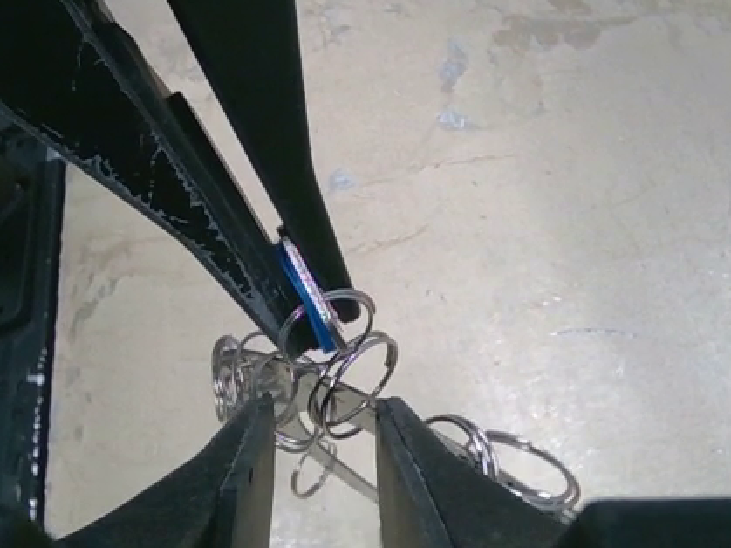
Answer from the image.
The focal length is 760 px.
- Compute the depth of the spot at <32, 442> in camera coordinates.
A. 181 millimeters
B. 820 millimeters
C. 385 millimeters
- C
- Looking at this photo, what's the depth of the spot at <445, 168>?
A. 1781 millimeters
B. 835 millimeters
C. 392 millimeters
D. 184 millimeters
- C
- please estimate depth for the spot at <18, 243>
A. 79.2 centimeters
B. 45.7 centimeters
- B
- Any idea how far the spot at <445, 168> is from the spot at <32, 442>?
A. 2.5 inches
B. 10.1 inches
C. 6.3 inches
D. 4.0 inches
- B
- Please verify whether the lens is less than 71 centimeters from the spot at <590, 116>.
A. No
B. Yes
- B
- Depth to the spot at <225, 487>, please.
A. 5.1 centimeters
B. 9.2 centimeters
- B
